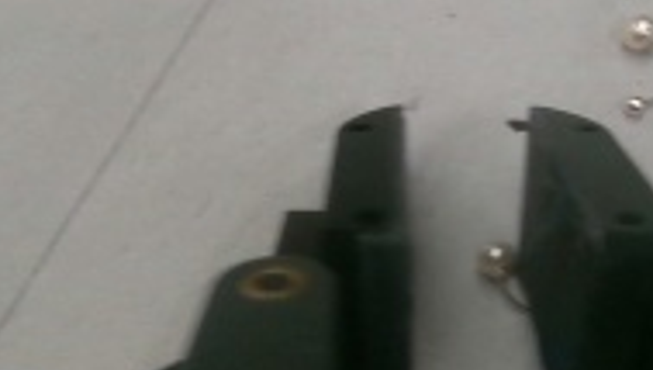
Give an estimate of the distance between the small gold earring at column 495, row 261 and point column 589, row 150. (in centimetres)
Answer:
2.5
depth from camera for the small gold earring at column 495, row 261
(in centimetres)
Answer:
10.6
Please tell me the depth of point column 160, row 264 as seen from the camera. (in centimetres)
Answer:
11.1
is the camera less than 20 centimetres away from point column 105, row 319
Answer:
Yes
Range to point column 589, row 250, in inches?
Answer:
2.9
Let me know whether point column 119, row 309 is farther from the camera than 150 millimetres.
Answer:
No
